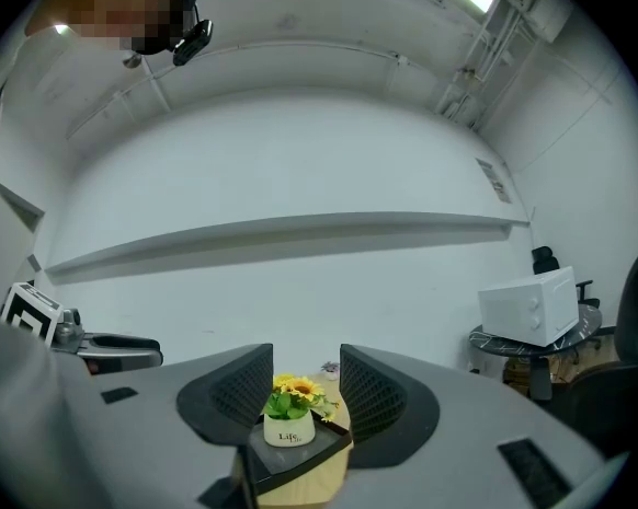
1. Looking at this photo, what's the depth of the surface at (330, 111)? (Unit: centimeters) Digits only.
116.5
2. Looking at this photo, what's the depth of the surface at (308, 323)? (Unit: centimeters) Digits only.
77.5
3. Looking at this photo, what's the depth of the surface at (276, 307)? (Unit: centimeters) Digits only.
77.8
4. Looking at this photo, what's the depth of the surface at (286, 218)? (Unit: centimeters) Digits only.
77.0
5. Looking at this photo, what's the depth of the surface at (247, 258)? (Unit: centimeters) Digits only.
83.1
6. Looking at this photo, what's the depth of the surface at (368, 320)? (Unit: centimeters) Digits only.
82.2
